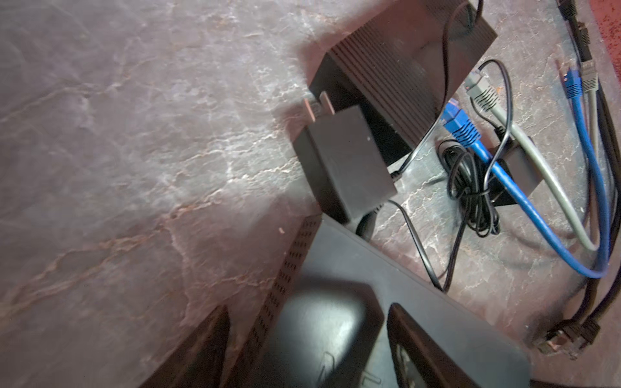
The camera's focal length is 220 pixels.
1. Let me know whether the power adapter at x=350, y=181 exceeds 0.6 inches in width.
yes
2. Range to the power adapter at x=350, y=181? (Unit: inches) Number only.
4.0
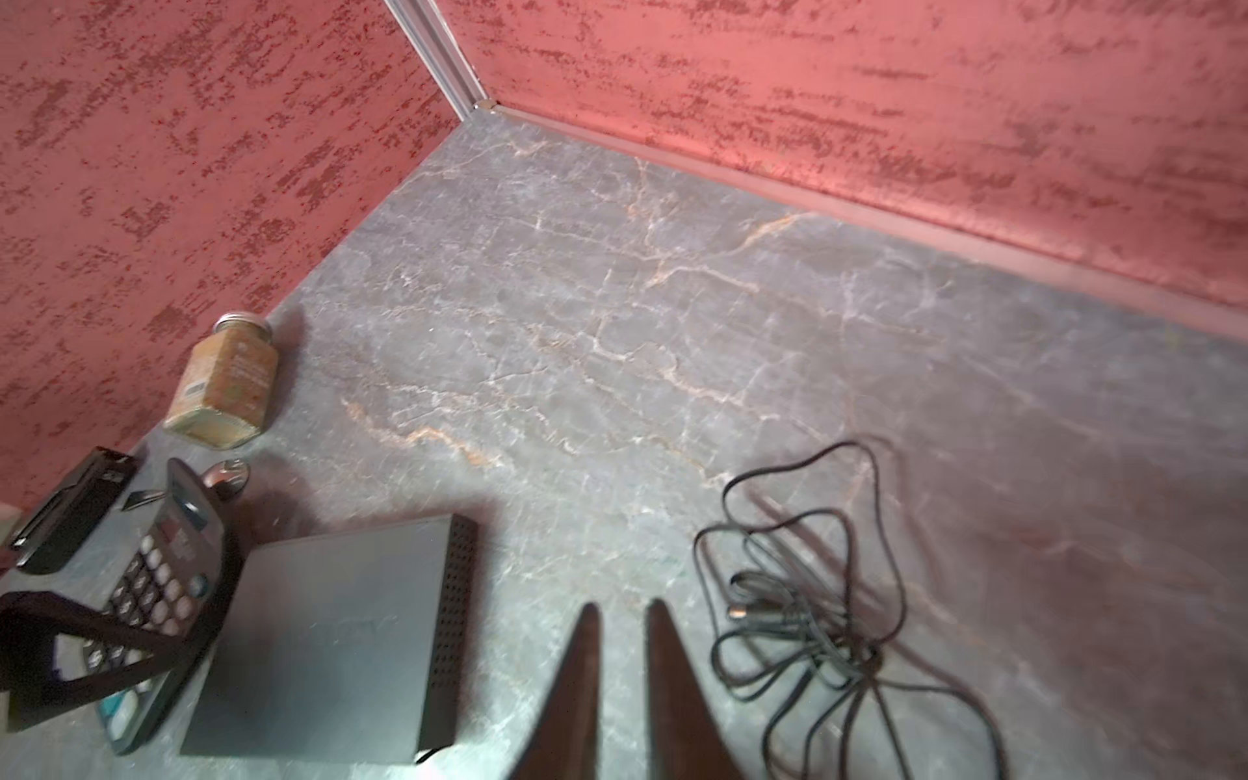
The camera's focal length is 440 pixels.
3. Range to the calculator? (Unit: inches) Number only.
11.7
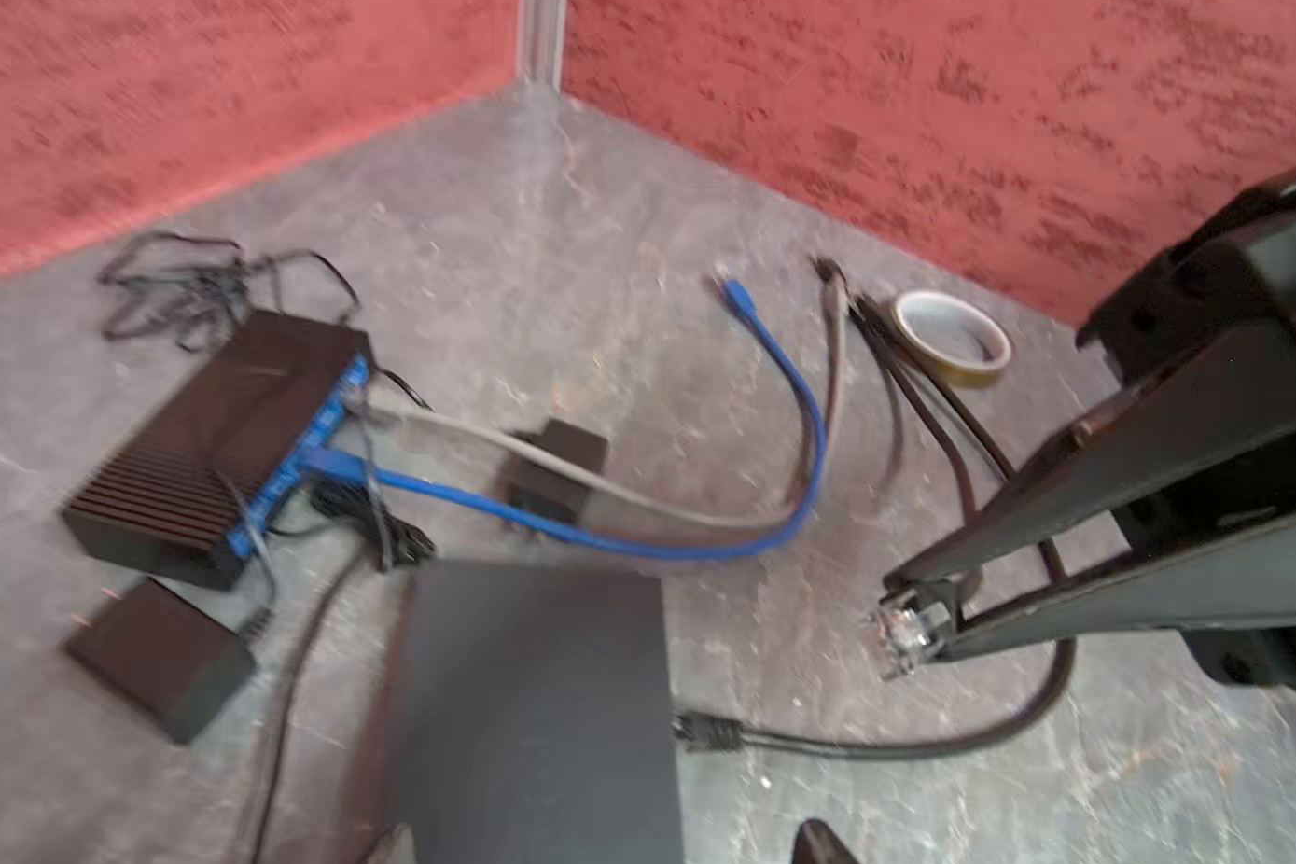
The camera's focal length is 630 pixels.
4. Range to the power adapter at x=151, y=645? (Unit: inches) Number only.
8.9
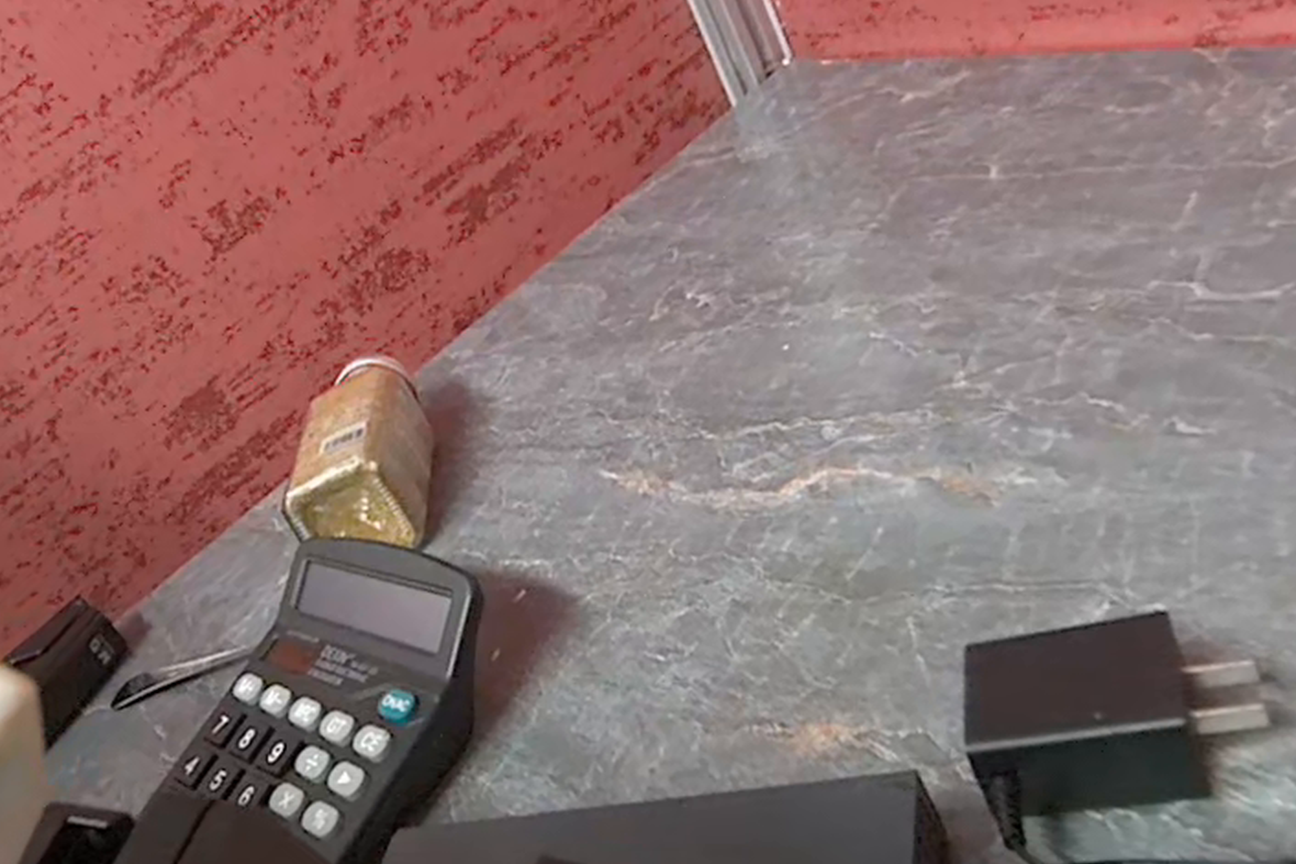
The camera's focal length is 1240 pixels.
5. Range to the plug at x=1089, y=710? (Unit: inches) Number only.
11.2
